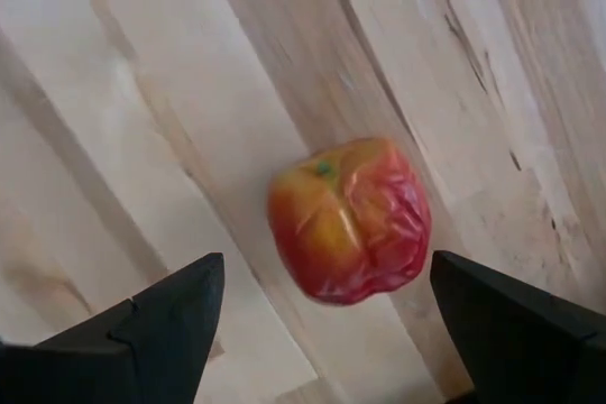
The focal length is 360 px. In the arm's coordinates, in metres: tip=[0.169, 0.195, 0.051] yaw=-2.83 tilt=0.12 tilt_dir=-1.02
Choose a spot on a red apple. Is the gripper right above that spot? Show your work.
Red apple: pixel (350, 220)
Spot straight below the gripper: (334, 250)
Offset right in the picture ≈ 0.006 m
Offset up in the picture ≈ 0.011 m
Picture right, in the arm's axes = (cos(yaw), sin(yaw)) = (cos(-2.83), sin(-2.83)) = (-0.952, -0.307)
Picture up, in the arm's axes = (-sin(yaw), cos(yaw)) = (0.307, -0.952)
Move = offset right × picture right + offset up × picture up = 0.006 × (-0.952, -0.307) + 0.011 × (0.307, -0.952) = (-0.002, -0.012) m
Goal = tip + move = (0.169, 0.195) + (-0.002, -0.012) = (0.167, 0.183) m
Distance to move = √((-0.002)² + (-0.012)²) = 0.012 m
Lined up (within 0.02 m)? 0.012 < 0.02, so yes
